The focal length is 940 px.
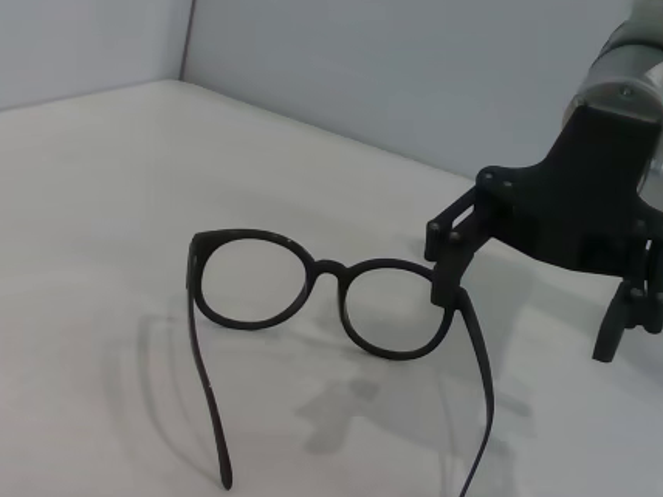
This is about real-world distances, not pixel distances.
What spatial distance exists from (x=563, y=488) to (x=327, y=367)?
13.2 centimetres

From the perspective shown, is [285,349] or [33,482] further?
[285,349]

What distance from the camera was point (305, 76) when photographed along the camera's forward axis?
3.033 feet

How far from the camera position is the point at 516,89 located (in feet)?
2.82

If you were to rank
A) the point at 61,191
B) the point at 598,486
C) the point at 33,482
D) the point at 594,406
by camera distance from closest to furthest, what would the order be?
the point at 33,482, the point at 598,486, the point at 594,406, the point at 61,191

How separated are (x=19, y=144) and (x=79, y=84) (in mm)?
145

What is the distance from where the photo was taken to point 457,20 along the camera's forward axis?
33.91 inches

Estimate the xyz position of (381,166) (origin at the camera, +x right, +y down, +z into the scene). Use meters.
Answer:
(0.046, -0.075, 0.863)

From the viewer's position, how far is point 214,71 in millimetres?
956

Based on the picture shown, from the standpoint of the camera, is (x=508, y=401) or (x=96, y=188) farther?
(x=96, y=188)

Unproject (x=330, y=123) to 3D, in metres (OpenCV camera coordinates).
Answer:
(-0.001, -0.122, 0.927)

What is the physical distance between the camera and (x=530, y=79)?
85.4 centimetres

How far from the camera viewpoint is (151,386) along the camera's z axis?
428 millimetres

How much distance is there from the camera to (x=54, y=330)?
45.4 cm

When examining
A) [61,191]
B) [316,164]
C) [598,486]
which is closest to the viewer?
[598,486]

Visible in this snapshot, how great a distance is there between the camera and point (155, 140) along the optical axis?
0.77 metres

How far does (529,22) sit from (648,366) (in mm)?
376

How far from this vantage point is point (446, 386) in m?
0.49

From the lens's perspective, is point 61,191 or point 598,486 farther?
point 61,191

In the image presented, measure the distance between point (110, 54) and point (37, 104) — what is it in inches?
3.87

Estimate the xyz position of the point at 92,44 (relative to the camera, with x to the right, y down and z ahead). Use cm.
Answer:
(-19.6, -16.7, 80.2)

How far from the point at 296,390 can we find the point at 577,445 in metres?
0.14

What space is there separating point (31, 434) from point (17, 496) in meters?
0.04
